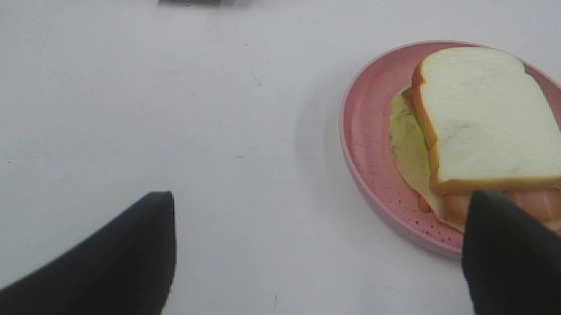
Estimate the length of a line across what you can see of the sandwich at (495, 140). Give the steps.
Actual span ≈ 12.7 cm
Edge pixels: (411, 186), (551, 111)
Span in the image = √((551 - 411)² + (186 - 111)²) = 159 px
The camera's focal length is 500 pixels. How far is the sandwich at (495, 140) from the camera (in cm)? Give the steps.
Depth = focal length · actual span / span in the image = 500 · 12.7 / 159 = 39.9 cm
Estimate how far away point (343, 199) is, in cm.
39.7
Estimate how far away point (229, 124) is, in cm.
43.7
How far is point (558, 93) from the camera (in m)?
0.437
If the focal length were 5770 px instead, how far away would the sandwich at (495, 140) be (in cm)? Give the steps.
Depth = focal length · actual span / span in the image = 5770 · 12.7 / 159 = 460.9 cm
